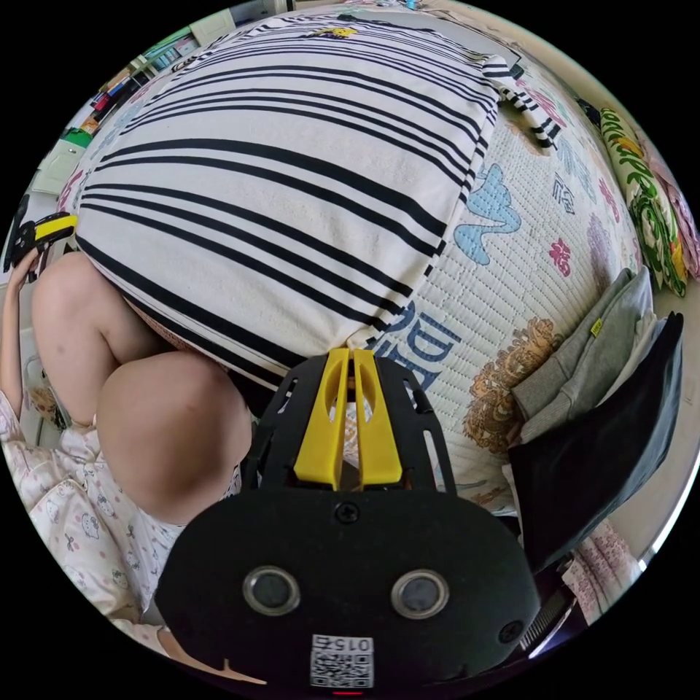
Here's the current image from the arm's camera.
Operator: the depth at the spot at x=459, y=460?
(a) 0.082 metres
(b) 0.122 metres
(c) 0.271 metres
(d) 0.182 metres
Robot: (c)
Operator: Farther one, the spot at x=520, y=351 or the spot at x=315, y=337?
(a) the spot at x=315, y=337
(b) the spot at x=520, y=351
Robot: (b)
Operator: How far away from the viewer does the spot at x=419, y=292 sit?
(a) 0.103 metres
(b) 0.051 metres
(c) 0.208 metres
Robot: (c)
Operator: Estimate the distance from the camera to the spot at x=524, y=391.
(a) 0.443 metres
(b) 1.632 metres
(c) 0.850 metres
(d) 0.231 metres
Robot: (d)
